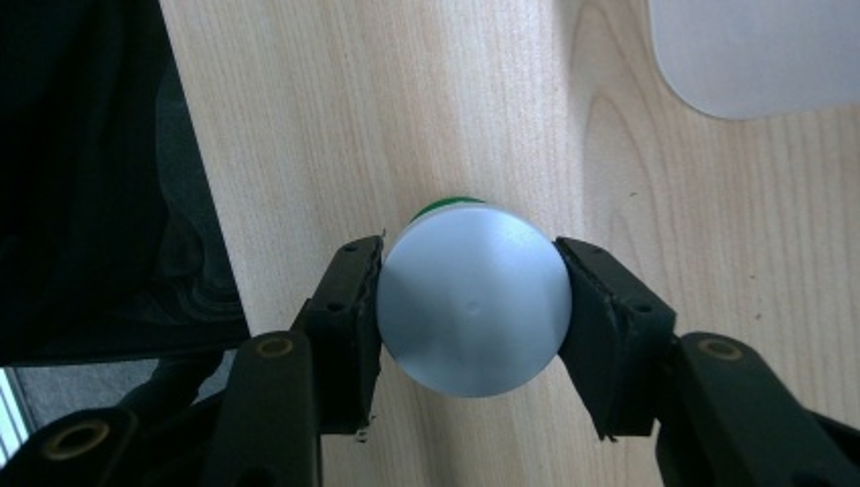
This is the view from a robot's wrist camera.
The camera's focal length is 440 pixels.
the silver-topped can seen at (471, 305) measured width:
3.8 centimeters
